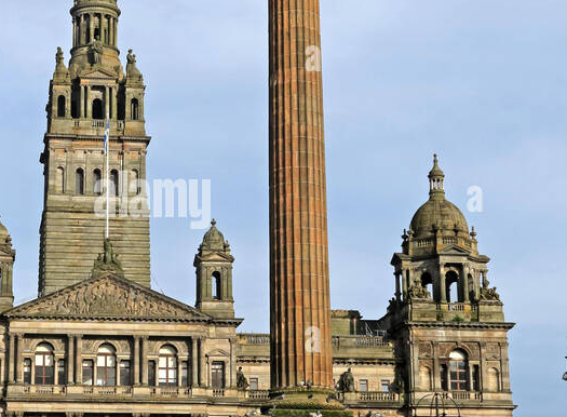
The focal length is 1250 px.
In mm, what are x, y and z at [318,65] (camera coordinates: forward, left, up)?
(34434, -912, 3885)

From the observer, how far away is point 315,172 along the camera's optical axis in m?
33.7

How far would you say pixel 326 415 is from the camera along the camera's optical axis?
102 feet

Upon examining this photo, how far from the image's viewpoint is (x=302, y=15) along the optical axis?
34690mm

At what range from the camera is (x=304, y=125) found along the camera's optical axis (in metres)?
33.8

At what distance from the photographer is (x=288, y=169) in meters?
33.6

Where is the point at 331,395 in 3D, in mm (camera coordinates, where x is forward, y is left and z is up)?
(32113, -1201, -4785)

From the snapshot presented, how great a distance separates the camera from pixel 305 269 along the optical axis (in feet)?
108

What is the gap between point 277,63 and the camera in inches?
1354

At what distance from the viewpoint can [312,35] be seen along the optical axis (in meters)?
34.6

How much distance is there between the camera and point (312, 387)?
31.9 meters

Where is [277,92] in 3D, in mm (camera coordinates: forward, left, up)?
(34072, 195, 3133)
